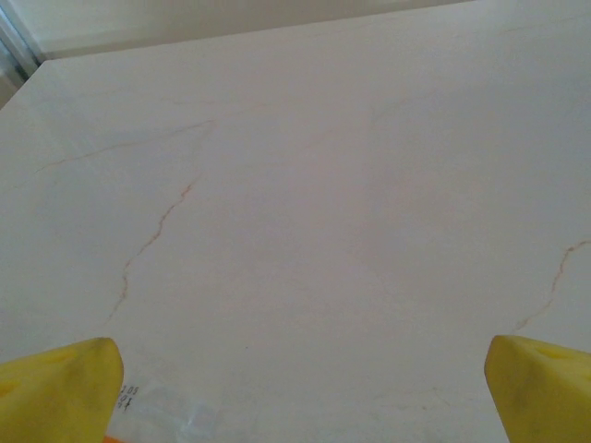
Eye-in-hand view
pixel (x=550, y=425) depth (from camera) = 7.1 cm
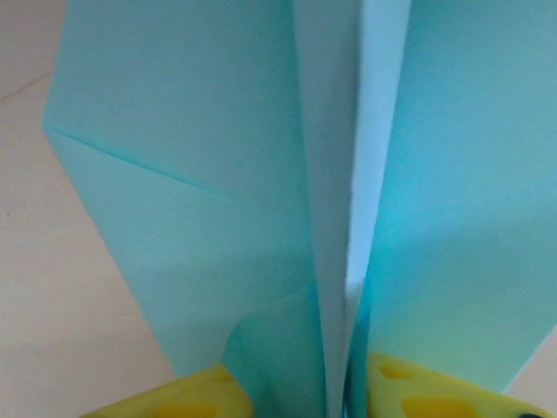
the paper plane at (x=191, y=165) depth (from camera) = 8.7 cm
